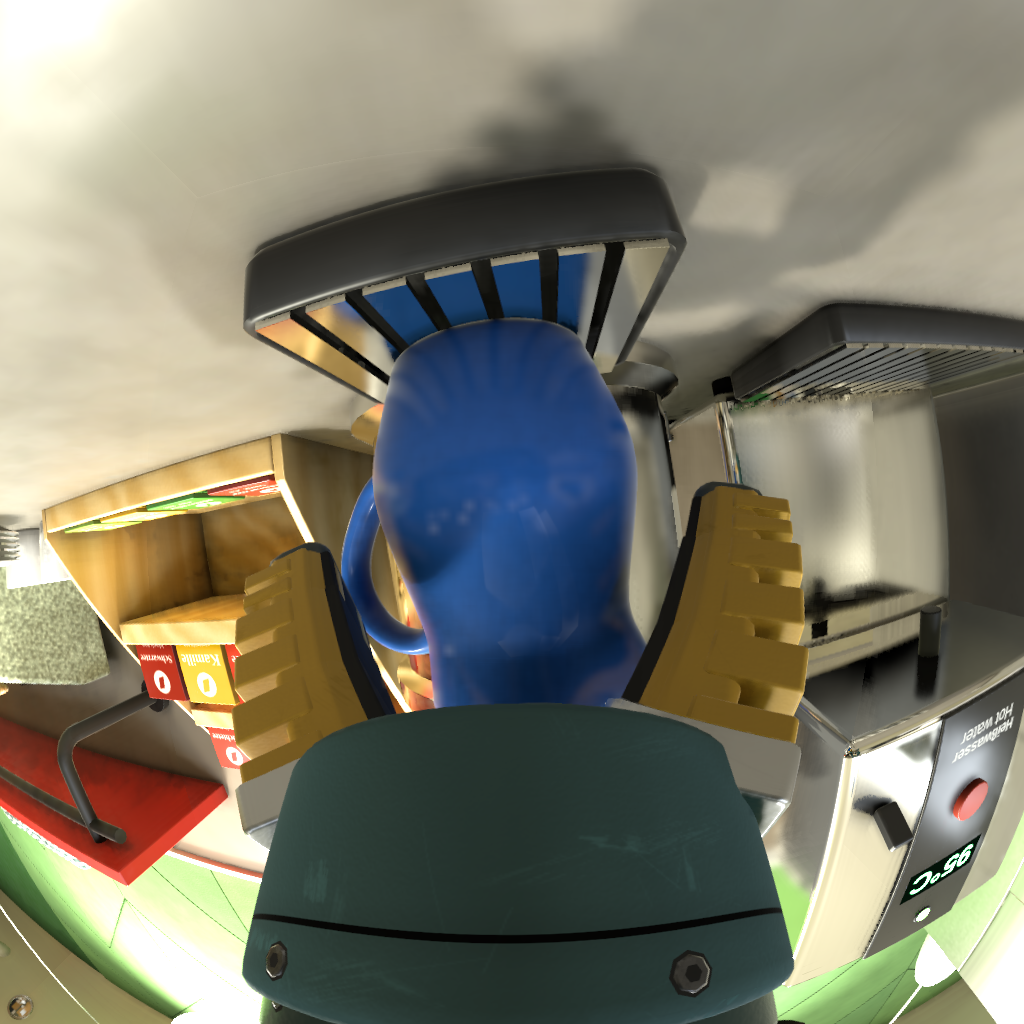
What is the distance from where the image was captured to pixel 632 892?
0.090 ft

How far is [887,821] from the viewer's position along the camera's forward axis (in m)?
0.141

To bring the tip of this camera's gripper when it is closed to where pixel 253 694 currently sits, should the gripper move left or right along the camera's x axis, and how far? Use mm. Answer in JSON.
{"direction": "left", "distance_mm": 49}

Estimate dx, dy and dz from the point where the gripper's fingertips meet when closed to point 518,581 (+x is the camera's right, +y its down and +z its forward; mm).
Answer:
(1, -1, -16)

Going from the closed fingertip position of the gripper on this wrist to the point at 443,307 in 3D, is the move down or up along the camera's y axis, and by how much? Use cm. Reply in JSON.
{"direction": "up", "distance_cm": 6.1}

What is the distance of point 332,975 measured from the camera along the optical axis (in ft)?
0.070

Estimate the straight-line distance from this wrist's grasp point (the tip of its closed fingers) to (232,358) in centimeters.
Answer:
12.6

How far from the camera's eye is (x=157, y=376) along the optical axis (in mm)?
134

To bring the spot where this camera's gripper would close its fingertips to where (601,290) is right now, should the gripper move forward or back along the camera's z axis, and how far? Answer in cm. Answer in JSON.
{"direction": "forward", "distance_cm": 2.1}

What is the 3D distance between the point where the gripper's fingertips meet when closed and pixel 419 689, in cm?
13.8

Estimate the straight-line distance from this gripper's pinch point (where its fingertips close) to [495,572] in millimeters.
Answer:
17

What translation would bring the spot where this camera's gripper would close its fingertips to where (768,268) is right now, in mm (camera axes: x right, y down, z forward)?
(88, -100, 11)

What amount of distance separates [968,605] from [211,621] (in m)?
0.657

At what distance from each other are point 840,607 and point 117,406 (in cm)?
44.9

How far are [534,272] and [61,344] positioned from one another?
0.139 meters

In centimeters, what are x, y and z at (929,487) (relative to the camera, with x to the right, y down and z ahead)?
(33.9, -2.0, 27.0)

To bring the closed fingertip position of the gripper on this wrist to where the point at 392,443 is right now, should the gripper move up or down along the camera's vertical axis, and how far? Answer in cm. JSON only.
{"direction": "up", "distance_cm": 3.2}

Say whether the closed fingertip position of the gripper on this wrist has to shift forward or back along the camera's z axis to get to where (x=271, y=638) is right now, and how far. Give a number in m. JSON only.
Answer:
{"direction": "back", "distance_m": 0.031}

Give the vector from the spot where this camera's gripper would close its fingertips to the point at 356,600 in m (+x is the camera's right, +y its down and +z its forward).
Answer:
(-0.058, 0.017, 0.046)

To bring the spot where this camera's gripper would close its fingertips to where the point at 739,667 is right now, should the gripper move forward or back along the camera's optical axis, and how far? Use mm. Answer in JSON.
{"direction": "back", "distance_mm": 57}
